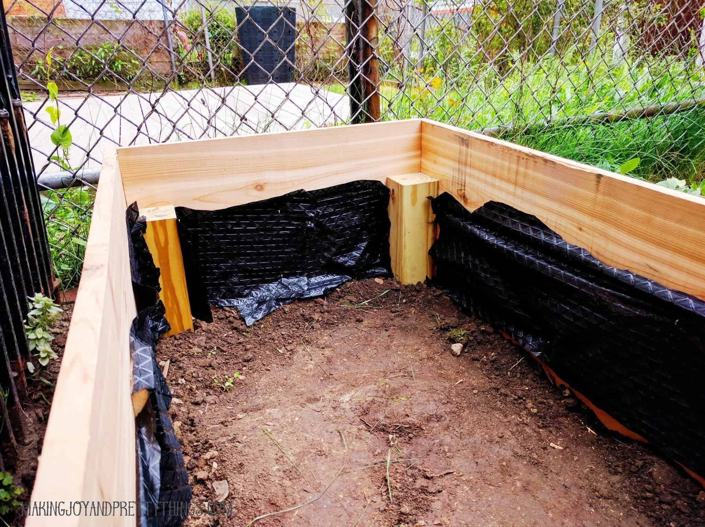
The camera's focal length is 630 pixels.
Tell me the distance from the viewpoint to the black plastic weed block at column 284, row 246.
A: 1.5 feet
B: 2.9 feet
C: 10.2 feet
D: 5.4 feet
D: 5.4 feet
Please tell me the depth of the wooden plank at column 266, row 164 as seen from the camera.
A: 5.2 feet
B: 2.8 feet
A: 5.2 feet
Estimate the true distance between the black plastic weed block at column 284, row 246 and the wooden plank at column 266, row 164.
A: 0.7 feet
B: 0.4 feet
A: 0.7 feet
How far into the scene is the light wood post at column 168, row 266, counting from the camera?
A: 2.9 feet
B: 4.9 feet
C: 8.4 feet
B: 4.9 feet
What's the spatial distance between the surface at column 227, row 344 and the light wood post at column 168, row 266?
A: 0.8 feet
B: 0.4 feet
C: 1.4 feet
A: 0.8 feet
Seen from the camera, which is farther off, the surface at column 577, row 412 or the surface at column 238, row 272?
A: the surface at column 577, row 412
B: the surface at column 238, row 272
B: the surface at column 238, row 272
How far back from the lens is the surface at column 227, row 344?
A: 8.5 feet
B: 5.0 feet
B: 5.0 feet
